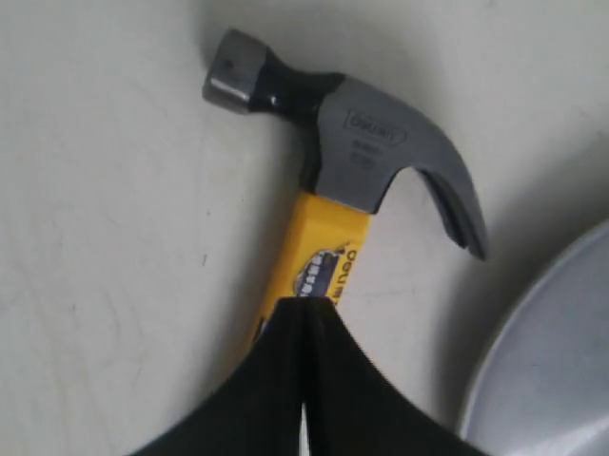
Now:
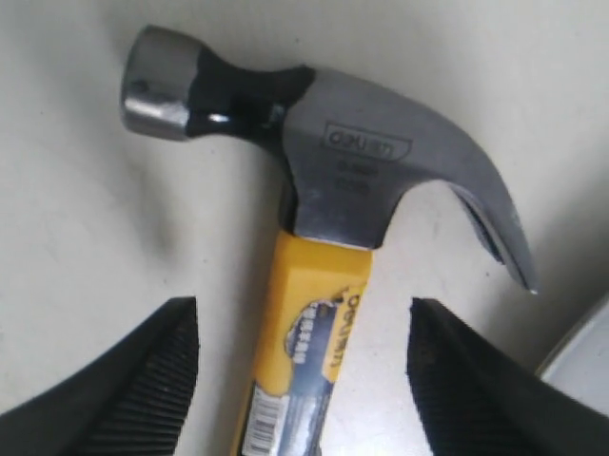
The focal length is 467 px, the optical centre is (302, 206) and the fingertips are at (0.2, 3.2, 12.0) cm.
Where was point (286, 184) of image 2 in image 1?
[311, 154]
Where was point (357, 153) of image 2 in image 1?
[368, 135]
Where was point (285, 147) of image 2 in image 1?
[318, 124]
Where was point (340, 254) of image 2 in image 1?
[345, 214]
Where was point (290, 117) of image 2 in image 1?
[325, 103]
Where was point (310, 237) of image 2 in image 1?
[326, 196]
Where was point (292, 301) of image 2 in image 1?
[305, 248]
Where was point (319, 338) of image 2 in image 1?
[321, 282]
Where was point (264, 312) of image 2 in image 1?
[280, 255]
